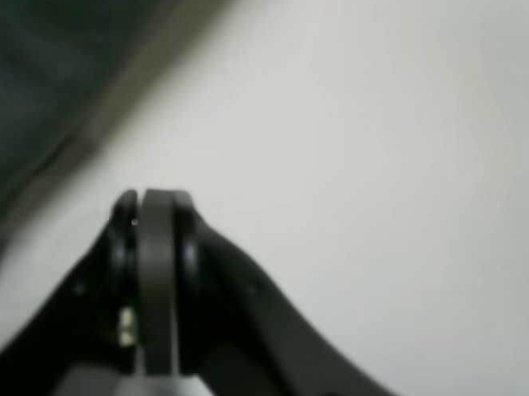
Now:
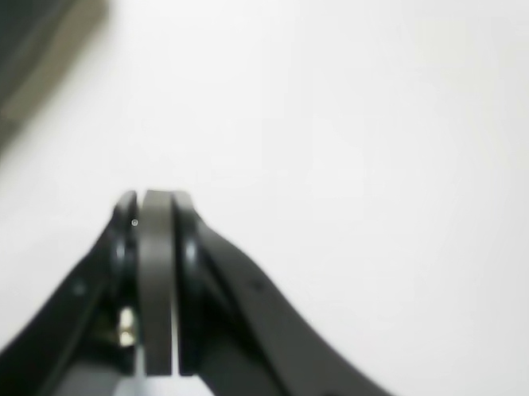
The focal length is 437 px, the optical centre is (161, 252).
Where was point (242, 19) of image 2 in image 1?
out of view
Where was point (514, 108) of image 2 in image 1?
out of view
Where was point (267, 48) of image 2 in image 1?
out of view
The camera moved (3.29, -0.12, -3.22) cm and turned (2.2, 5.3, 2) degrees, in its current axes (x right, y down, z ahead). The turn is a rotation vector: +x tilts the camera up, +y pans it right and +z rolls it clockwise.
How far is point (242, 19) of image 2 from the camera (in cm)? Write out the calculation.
In image 1: out of view, so can't triangulate
Depth by eye ~ 15.2 cm
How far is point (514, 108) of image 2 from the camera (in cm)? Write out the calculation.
In image 1: out of view, so can't triangulate
Depth by eye ~ 17.0 cm
